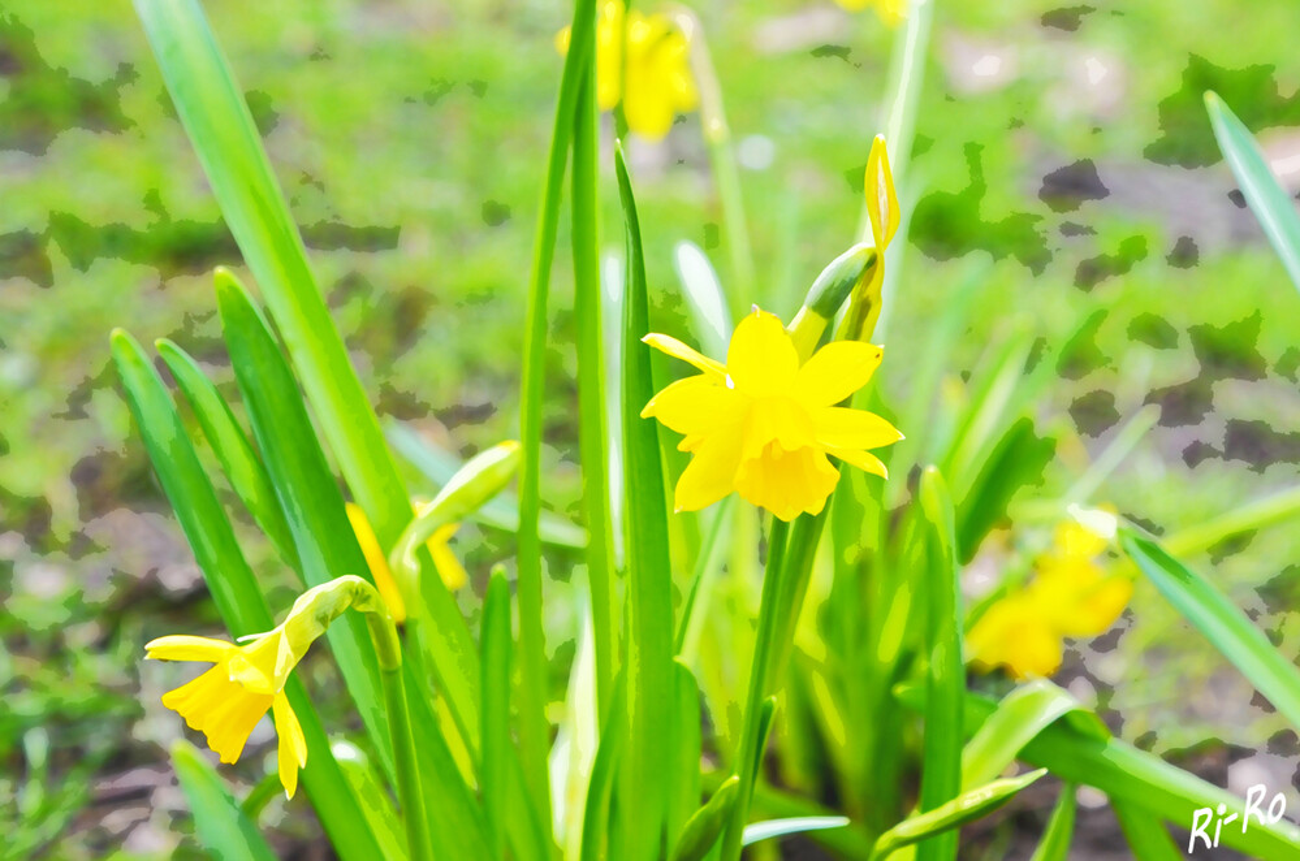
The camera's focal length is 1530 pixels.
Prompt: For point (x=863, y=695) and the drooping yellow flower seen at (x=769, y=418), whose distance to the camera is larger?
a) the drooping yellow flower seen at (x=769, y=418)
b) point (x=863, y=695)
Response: b

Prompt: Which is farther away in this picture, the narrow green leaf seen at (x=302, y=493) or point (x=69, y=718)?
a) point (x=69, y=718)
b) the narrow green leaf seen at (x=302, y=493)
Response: a

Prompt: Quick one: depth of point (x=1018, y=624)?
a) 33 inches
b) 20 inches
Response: b

